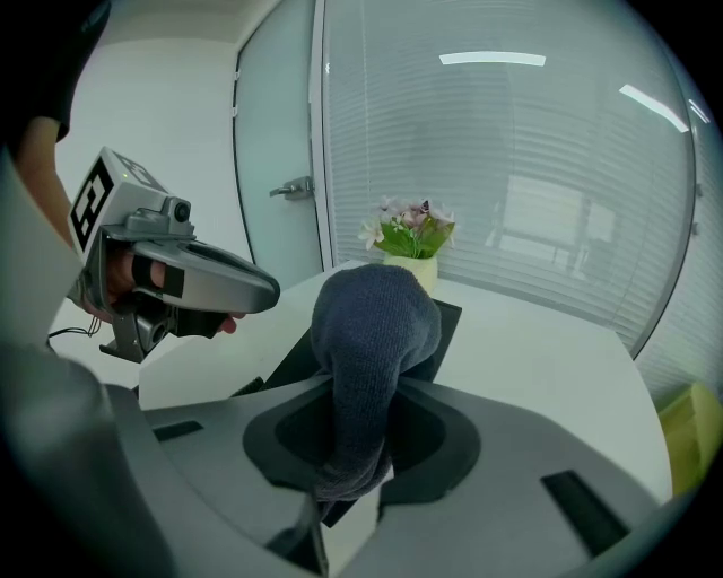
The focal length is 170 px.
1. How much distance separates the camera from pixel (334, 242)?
24.9 in
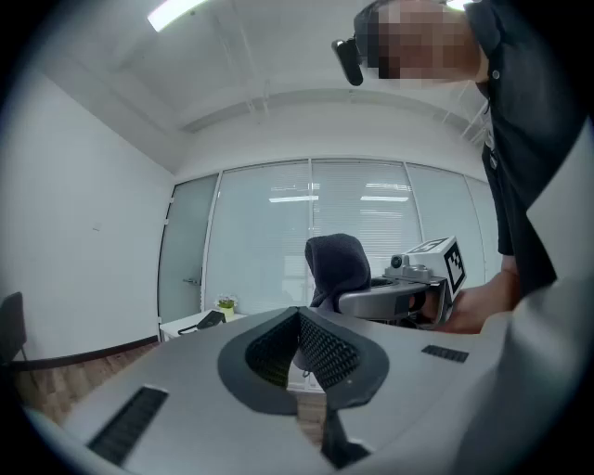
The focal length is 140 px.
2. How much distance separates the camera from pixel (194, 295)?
50.4 in
